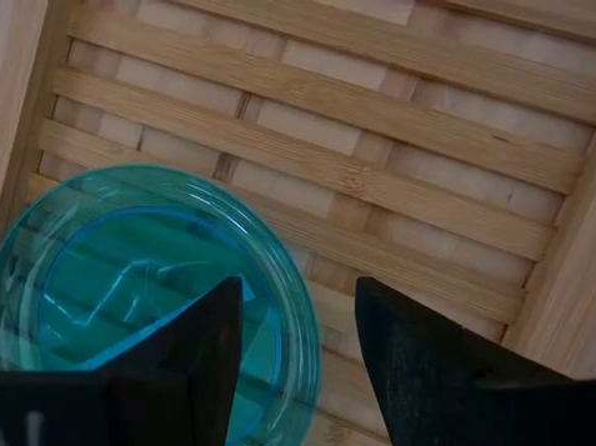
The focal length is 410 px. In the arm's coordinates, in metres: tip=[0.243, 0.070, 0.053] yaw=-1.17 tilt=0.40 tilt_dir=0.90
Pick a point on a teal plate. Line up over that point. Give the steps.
Teal plate: at (136, 235)
Going straight down, the gripper lands at: (323, 274)
Offset right in the image ≈ -0.085 m
Offset up in the image ≈ 0.018 m
Image right, in the arm's axes = (cos(yaw), sin(yaw)) = (cos(-1.17), sin(-1.17)) = (0.390, -0.921)
Image up, in the arm's axes = (-sin(yaw), cos(yaw)) = (0.921, 0.390)
Move = offset right · image right + offset up · image up = -0.085 · (0.390, -0.921) + 0.018 · (0.921, 0.390) = (-0.017, 0.085) m
Goal = tip + move = (0.243, 0.070) + (-0.017, 0.085) = (0.226, 0.155) m
Distance to move = √((-0.017)² + 0.085²) = 0.087 m
Lined up to begin with (within 0.02 m)? 0.087 ≥ 0.02, so no
